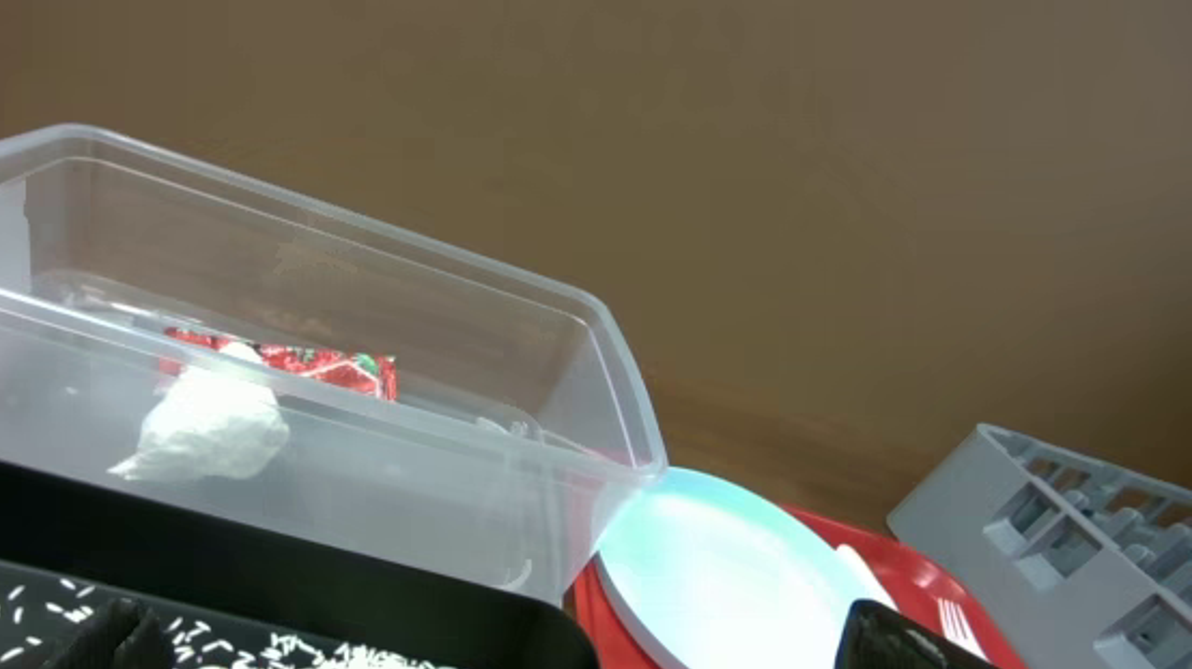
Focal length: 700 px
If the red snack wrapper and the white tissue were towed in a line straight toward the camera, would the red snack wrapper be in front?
no
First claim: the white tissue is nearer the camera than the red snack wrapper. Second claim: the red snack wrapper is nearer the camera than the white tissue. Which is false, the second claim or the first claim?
the second claim
